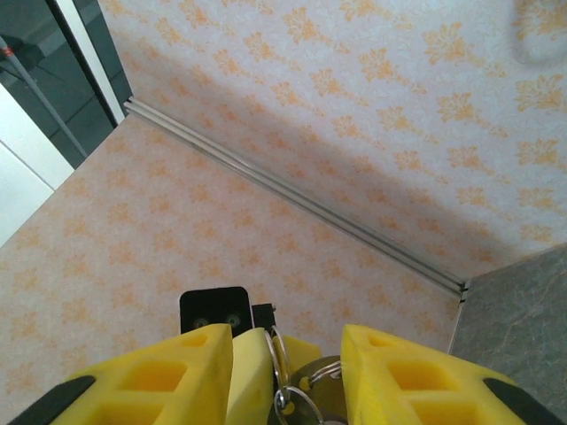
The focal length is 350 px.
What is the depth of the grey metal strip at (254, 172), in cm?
87.3
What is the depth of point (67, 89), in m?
2.609
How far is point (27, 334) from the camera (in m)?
0.678
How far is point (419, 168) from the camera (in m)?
0.602
